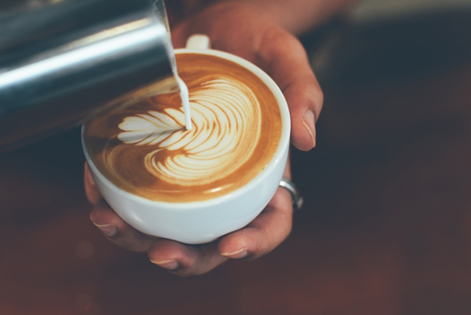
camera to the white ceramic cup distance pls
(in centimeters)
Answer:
Approximately 27.5 centimetres.
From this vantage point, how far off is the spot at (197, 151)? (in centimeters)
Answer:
Looks like 30.3 centimetres.
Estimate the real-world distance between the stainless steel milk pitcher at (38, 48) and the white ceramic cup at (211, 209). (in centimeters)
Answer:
Best guess: 10.7 centimetres.
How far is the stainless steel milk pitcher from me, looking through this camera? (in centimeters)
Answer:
Close to 23.5 centimetres.
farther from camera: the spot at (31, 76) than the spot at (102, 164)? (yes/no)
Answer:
No.
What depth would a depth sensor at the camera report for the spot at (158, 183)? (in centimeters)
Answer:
Looks like 28.7 centimetres.
